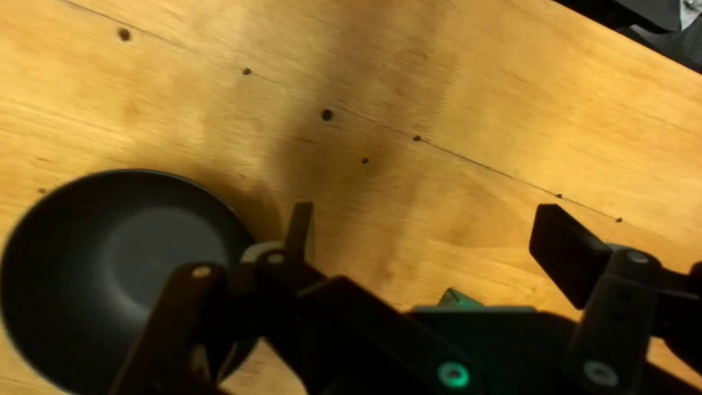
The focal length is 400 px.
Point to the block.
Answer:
[460,300]

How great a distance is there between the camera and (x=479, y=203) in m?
0.387

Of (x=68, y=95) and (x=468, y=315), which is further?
(x=68, y=95)

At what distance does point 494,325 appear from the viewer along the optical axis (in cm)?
9.2

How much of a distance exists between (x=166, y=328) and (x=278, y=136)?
10.81 inches

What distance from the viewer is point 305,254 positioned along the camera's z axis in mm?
128

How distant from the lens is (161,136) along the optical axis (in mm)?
332

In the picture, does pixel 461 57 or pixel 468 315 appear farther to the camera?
pixel 461 57

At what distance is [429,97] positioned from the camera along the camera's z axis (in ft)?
1.187

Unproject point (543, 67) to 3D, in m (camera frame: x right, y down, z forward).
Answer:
(0.177, -0.122, 0.375)

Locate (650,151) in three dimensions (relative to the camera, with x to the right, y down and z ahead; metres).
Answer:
(0.303, -0.049, 0.412)

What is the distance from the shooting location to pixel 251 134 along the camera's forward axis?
34.3 centimetres

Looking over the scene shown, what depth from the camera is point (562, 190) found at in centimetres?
40.1

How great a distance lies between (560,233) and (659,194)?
376 millimetres

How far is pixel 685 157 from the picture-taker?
1.377 feet

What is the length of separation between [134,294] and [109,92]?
0.167 m

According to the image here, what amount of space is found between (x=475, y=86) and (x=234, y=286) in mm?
321

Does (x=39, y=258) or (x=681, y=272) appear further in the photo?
(x=681, y=272)
